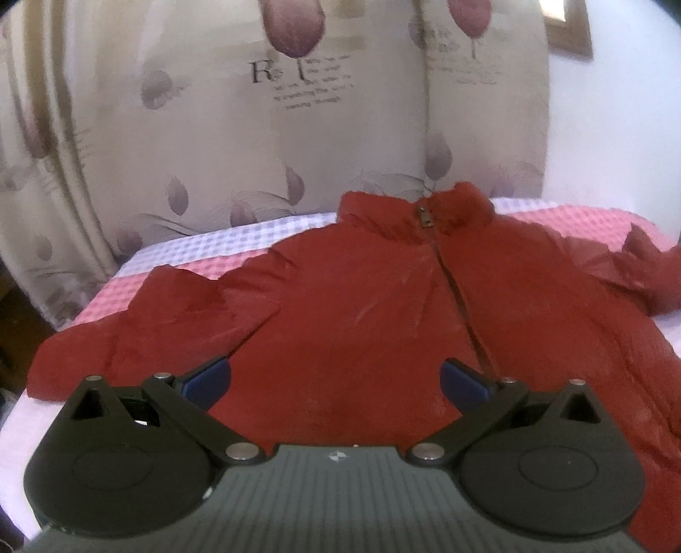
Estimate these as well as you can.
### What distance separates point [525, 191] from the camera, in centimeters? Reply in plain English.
Point [525, 191] sits 52.8 cm from the camera.

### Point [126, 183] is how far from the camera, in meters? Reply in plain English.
From the lens, point [126, 183] is about 0.521 m away.

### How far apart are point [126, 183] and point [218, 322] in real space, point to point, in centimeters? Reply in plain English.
Taking depth into account, point [126, 183] and point [218, 322] are 44.5 cm apart.

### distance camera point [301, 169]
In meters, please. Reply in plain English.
In this image, the depth of point [301, 169] is roughly 0.521 m.

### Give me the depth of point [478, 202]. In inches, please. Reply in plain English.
Measured from the camera, point [478, 202] is 16.7 in away.

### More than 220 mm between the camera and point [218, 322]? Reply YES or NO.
YES

